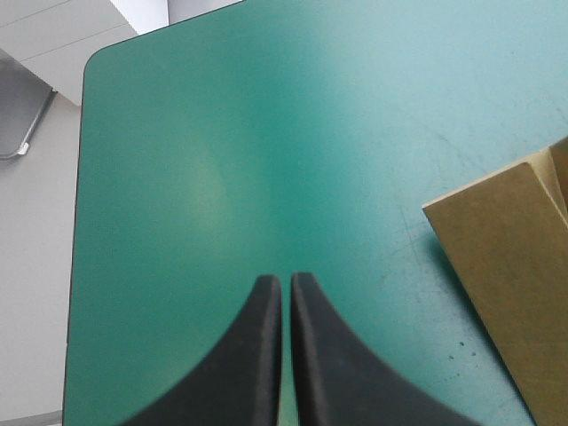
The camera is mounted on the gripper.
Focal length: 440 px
Tell me the distance between the camera and the spot at <354, 224>. Answer: 409 mm
Estimate the real-world distance between the spot at <354, 224> and the spot at <438, 350>. Answer: 124 mm
What is the distance between the camera and the spot at <321, 97>? Answer: 470 mm
